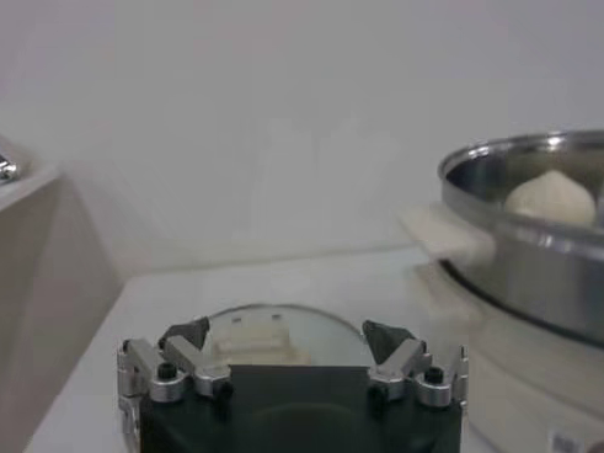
Query: What's the range from the camera to the cover @ (x=272, y=335)? Answer in mm. Roughly is fine. Return JSON.
Result: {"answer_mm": 430}
Query: What's the range from the camera to point (x=231, y=390)? Answer in mm. Roughly is fine. Return JSON.
Result: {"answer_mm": 150}
Query: What's the range from the camera to point (x=411, y=200)? Answer in mm. Roughly is fine. Return JSON.
Result: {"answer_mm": 679}
Query: What's the range from the camera to point (x=32, y=236)? Answer in mm. Roughly is fine. Return JSON.
Result: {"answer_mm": 657}
Query: What's the range from the camera to point (x=421, y=192)? Answer in mm. Roughly is fine. Return JSON.
Result: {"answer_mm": 675}
